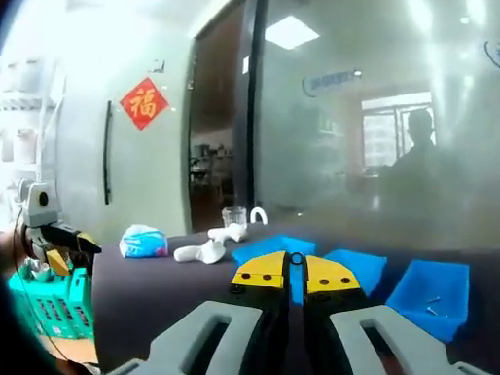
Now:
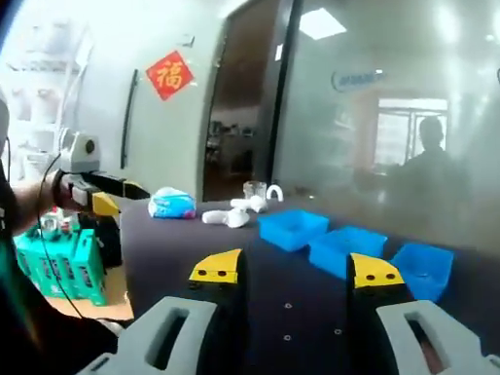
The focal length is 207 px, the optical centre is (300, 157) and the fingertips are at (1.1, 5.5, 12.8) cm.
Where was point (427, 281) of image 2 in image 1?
[443, 317]
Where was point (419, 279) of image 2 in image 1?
[431, 310]
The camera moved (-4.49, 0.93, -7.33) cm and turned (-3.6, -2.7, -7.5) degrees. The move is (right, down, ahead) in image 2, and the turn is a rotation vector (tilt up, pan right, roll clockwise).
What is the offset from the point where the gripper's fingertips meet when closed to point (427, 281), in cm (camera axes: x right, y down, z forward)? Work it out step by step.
Match in image 1: (443, 317)
Lens distortion: too large to triangulate
Depth ≈ 23.9 cm
Right of the camera ≈ 20.2 cm
Down from the camera ≈ 19.8 cm
From the fingertips = (right, down, depth) − fingertips = (20.2, 19.8, 23.9) − (1.1, 5.5, 12.8) = (19.1, 14.3, 11.1) cm
Between the fingers? no
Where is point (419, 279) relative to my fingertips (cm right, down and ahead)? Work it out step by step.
Match in image 1: (431, 310)
Lens distortion: too large to triangulate
Depth ≈ 24.8 cm
Right of the camera ≈ 19.0 cm
Down from the camera ≈ 19.4 cm
From the fingertips = (right, down, depth) − fingertips = (19.0, 19.4, 24.8) − (1.1, 5.5, 12.8) = (17.9, 13.9, 12.0) cm
Between the fingers? no
